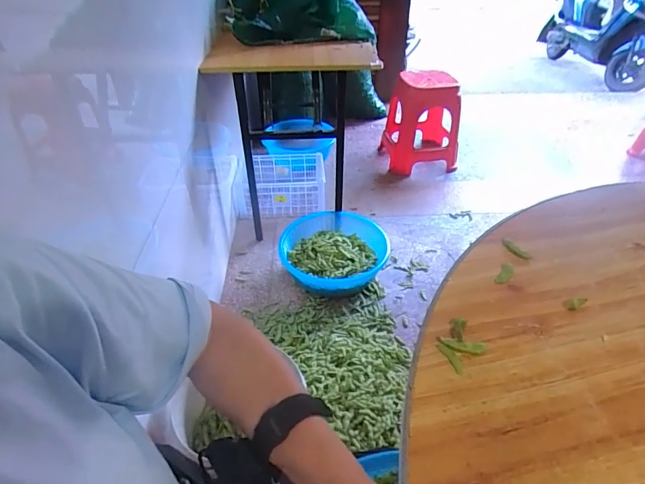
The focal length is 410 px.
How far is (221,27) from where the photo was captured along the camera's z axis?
158.8 cm

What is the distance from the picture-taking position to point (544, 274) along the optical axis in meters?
0.559

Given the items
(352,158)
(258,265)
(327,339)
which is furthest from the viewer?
(352,158)

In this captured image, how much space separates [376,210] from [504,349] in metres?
1.587

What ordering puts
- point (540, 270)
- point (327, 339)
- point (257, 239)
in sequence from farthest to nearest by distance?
point (257, 239)
point (327, 339)
point (540, 270)

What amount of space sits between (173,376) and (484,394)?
30.7 cm

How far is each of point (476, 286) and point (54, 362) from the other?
47.4 cm

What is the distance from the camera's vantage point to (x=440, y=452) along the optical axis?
14.90 inches

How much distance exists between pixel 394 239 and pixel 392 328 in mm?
512

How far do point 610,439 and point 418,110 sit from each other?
206.2 centimetres

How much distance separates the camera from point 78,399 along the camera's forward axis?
235 millimetres

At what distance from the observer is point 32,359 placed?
0.690 feet

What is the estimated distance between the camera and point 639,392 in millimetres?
421

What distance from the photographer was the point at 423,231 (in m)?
1.881

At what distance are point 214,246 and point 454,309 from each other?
5.023 ft

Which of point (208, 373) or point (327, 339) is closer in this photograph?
point (208, 373)

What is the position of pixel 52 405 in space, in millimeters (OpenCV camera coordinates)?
(-144, 87, 217)

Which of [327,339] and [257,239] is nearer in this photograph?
[327,339]

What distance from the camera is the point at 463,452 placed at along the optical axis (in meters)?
0.379

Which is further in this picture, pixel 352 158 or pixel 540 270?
pixel 352 158

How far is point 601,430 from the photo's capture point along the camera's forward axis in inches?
15.44

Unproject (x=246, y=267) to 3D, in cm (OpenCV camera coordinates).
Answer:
(-32.2, 10.5, 171.5)

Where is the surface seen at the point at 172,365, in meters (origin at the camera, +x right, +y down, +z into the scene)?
(-0.120, 0.099, 0.326)
